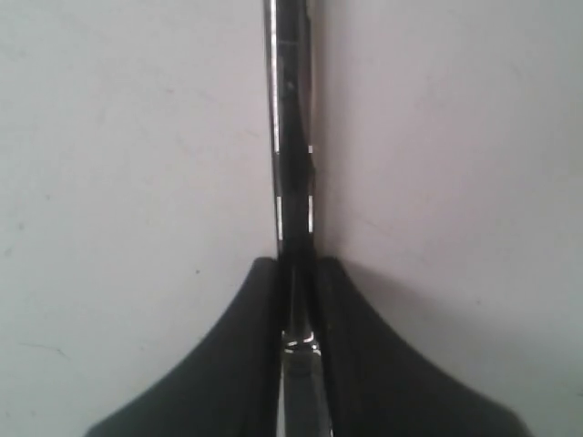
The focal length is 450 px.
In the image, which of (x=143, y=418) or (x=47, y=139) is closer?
(x=143, y=418)

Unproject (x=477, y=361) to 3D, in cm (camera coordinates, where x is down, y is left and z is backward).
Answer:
(4.6, -5.3, -12.8)

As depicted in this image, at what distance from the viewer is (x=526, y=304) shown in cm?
12.3

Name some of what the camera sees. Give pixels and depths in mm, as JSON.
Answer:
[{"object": "steel knife", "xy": [291, 183], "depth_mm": 105}]

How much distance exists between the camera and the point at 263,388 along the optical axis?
0.07 m

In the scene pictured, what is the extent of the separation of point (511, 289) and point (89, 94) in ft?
0.39

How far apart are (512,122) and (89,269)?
0.11 meters

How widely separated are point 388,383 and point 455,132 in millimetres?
64

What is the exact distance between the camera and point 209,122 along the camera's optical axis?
0.353ft

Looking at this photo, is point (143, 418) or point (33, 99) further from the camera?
point (33, 99)

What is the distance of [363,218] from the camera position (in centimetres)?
11.4

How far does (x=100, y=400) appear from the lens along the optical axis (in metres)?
0.13

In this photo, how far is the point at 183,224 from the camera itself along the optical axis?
0.12m

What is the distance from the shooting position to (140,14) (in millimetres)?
101

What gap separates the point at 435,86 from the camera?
0.10 meters

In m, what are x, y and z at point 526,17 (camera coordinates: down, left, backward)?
(-0.040, -0.052, -0.100)
